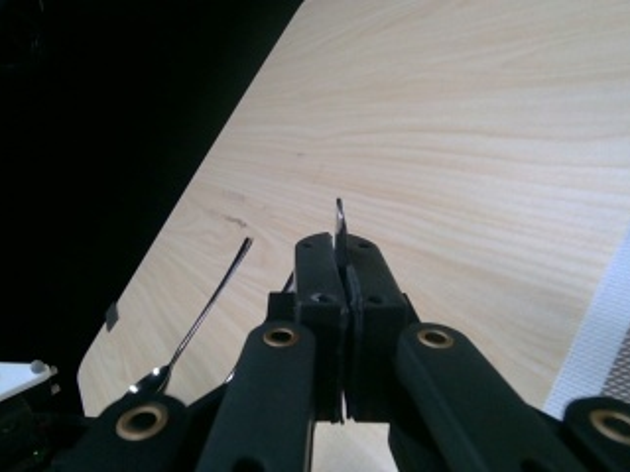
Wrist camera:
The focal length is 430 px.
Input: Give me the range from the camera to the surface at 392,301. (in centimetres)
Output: ~8.0 cm
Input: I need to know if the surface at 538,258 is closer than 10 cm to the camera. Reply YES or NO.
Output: NO
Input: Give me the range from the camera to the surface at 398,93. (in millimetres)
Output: ~331 mm
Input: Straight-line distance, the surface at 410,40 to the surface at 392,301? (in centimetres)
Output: ~33.3 cm
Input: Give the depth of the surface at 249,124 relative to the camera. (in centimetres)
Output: ~51.6 cm
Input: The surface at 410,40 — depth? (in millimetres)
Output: ~357 mm
